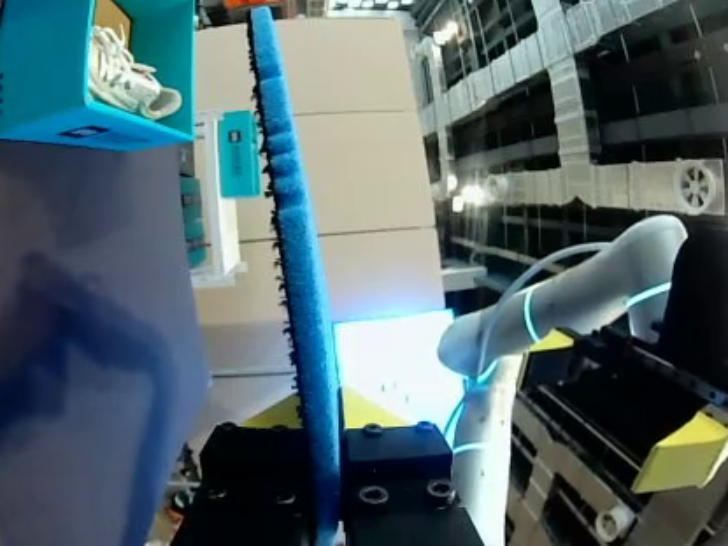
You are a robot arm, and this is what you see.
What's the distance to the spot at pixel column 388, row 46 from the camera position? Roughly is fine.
~226 centimetres.
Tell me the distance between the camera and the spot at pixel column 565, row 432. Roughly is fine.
~488 centimetres.
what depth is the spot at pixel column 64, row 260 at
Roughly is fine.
~37 centimetres.
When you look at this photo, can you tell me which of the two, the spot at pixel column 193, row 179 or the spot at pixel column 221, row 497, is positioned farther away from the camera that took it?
The spot at pixel column 193, row 179.
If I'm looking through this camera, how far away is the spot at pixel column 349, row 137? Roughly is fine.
~223 centimetres.
